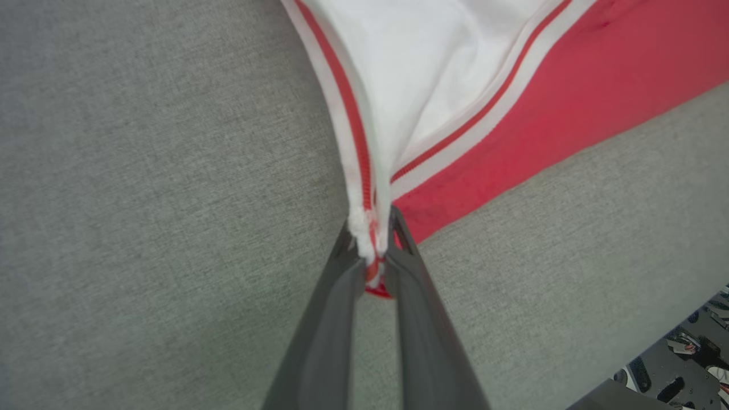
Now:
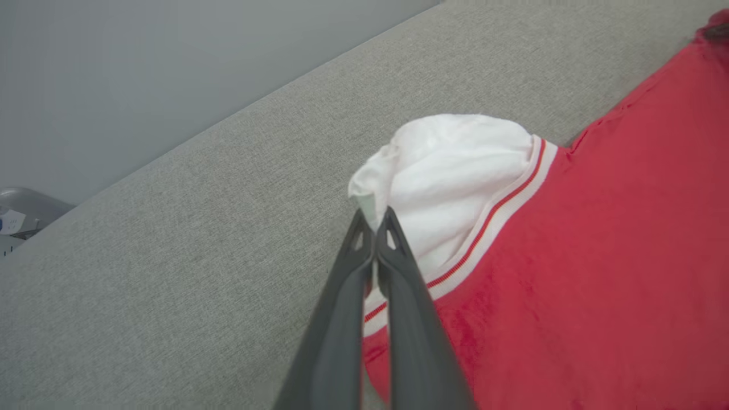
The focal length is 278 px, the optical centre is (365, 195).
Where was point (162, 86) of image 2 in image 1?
out of view
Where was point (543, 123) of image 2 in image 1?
out of view
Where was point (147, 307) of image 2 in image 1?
out of view
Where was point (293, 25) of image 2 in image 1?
out of view
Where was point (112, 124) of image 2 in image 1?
out of view
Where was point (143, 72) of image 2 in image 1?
out of view
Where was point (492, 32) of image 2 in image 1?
out of view
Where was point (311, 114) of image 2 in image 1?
out of view
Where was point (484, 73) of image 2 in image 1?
out of view
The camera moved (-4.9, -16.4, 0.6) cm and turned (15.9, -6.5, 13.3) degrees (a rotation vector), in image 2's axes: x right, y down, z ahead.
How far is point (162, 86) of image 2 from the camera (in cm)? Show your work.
Same point in image 1: out of view, so can't triangulate
Depth by eye: about 38.0 cm
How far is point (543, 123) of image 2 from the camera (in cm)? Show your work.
Same point in image 1: out of view, so can't triangulate
Depth by eye: about 20.7 cm
